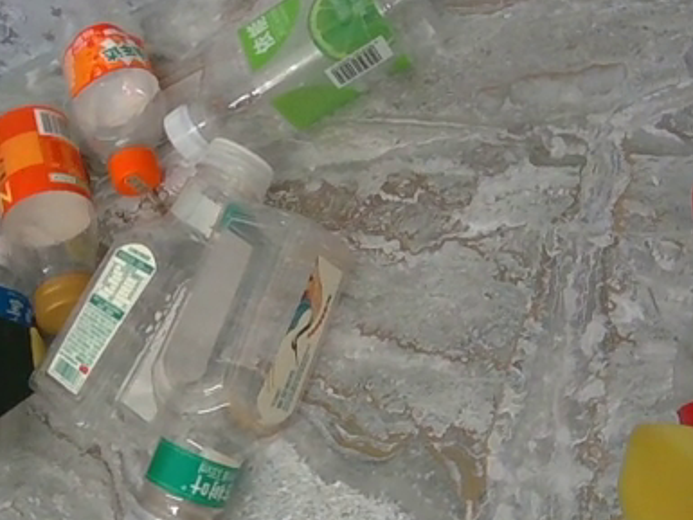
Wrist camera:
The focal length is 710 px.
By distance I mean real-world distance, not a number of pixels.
The distance separating point (387, 324) and point (341, 13) is roughly 157 millimeters.
The distance separating point (328, 40) and point (654, 285) is roughly 186 millimeters.
The distance separating point (494, 394) and point (585, 74) is roughly 159 millimeters.
The estimated depth of point (654, 285) from the camera is 299 millimeters.
The range from the camera to point (387, 324) is 341 millimeters.
The camera is separated from point (494, 394) by 310 millimeters.
The camera sees point (328, 40) at a depth of 350 millimeters.
